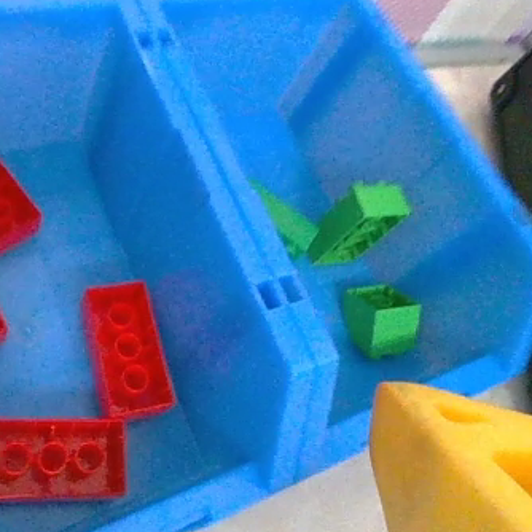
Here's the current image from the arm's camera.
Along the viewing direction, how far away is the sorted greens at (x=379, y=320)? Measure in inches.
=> 13.8 inches
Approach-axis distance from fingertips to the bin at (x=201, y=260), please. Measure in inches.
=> 6.5 inches
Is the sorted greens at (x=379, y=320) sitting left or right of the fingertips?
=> right
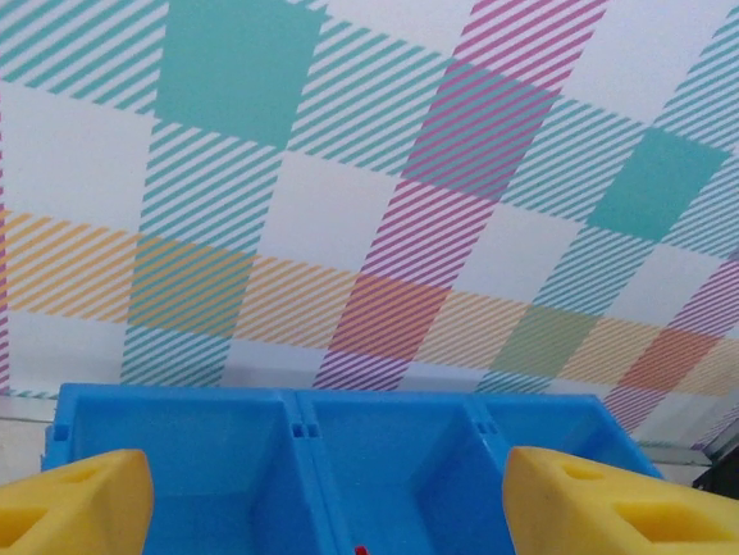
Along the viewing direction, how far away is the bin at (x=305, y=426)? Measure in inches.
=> 13.4 inches
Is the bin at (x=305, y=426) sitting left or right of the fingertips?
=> left
